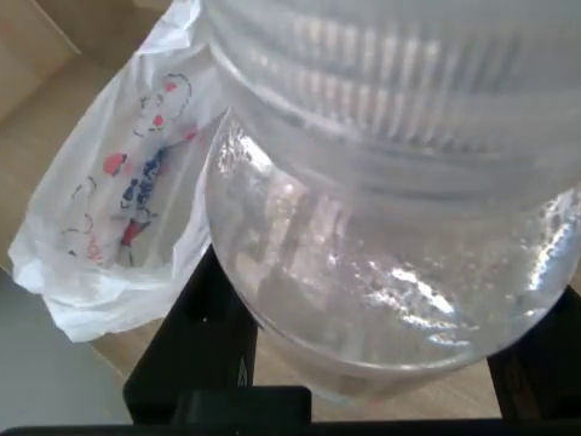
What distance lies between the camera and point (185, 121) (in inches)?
20.05

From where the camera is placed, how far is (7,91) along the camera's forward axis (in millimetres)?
695

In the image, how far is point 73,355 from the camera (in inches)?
48.98

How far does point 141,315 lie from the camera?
1.238ft

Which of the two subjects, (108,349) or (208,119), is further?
(208,119)

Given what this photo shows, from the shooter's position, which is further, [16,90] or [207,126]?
[16,90]

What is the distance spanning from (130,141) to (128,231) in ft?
0.349

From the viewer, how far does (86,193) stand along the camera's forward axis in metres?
0.443

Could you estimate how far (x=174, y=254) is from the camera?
0.355m

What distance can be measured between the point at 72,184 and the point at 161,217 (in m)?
0.094

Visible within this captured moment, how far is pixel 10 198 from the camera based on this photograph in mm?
568

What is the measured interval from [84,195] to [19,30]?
1.392 feet

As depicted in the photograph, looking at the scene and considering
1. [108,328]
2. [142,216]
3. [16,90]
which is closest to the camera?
[108,328]

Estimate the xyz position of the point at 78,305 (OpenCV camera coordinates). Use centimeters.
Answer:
(-18.1, 7.5, 35.5)

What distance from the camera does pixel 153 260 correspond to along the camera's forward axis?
43.6cm

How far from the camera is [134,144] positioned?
483mm

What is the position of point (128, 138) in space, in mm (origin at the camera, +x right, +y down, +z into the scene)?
(-187, -93, 477)

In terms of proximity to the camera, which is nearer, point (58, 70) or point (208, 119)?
point (208, 119)

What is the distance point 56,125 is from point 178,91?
268 mm

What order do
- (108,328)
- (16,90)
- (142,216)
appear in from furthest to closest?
(16,90) → (142,216) → (108,328)

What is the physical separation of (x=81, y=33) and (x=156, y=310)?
0.587 m

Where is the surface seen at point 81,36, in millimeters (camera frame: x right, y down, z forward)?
(-365, -319, 725)

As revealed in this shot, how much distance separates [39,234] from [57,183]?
55mm
